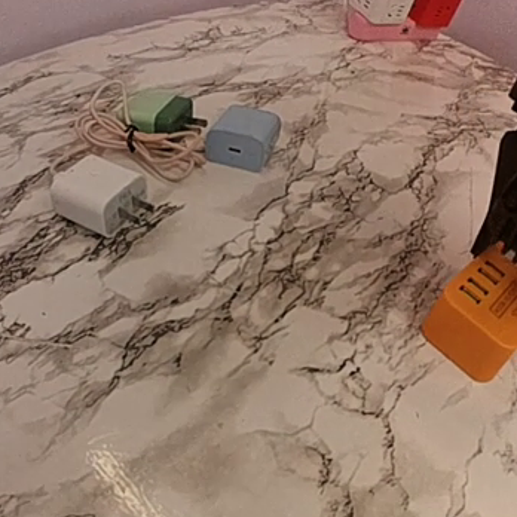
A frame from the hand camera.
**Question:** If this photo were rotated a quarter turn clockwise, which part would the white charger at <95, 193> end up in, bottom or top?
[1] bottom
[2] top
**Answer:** 2

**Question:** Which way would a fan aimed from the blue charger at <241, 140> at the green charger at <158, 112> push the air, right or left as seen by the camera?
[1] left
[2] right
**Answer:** 1

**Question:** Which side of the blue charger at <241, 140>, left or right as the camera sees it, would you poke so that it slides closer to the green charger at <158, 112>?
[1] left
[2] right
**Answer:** 2

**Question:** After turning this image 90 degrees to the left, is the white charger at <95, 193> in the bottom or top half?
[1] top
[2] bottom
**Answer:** 2

